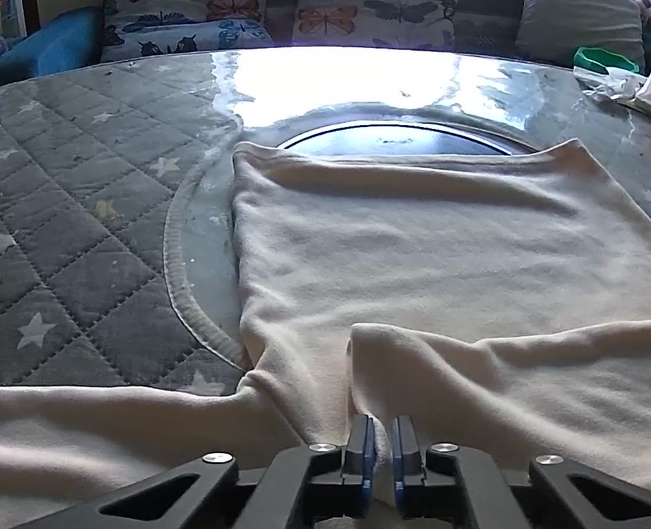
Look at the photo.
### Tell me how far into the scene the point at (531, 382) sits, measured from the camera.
Around 7.4 in

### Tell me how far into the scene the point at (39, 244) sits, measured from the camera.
Around 10.9 in

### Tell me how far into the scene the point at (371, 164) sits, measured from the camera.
Around 12.8 in

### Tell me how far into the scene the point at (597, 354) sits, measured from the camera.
Around 8.0 in

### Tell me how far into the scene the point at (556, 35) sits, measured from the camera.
Around 64.0 in

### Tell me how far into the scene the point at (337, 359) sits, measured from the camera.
Around 8.3 in

